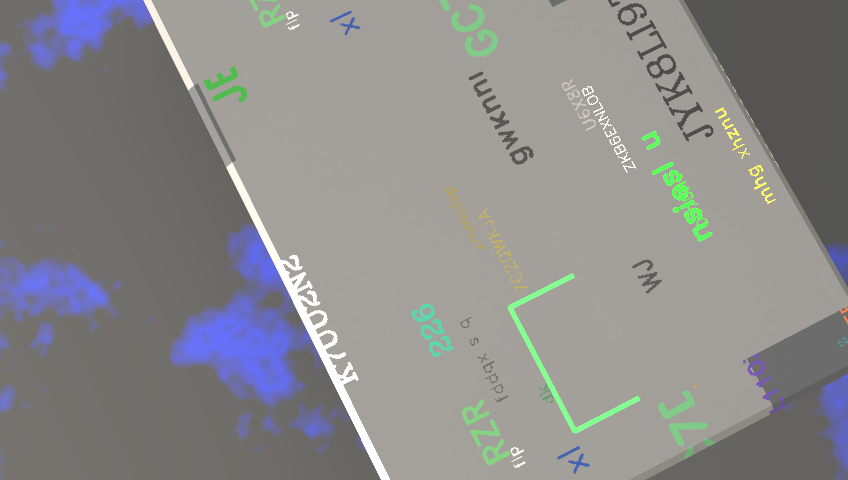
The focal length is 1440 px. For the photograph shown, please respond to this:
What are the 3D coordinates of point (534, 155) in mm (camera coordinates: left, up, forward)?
(-12, 9, 154)

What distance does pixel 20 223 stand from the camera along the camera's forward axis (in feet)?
1.547

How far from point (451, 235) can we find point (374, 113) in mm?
16

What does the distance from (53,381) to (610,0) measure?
13.47 inches

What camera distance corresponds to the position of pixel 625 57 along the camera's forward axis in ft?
0.513

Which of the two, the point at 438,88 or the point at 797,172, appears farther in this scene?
the point at 797,172

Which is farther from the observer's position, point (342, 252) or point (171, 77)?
point (171, 77)

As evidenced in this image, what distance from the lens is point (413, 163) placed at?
15.4 cm

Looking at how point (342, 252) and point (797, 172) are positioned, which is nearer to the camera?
point (342, 252)

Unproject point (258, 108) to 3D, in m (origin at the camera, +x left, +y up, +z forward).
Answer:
(0.018, 0.014, 0.155)

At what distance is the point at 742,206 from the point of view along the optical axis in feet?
0.503

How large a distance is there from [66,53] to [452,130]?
0.354 m

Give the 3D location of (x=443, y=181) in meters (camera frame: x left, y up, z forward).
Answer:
(-0.002, 0.006, 0.153)

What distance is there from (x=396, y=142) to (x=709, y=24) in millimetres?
353

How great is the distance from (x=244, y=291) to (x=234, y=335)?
0.58 inches

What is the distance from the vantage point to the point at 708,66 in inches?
6.15

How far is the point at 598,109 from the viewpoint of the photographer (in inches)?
6.11

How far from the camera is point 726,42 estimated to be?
0.486 metres

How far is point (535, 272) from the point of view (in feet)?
0.498

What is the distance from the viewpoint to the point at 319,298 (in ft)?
0.495

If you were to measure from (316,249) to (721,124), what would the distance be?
46 millimetres
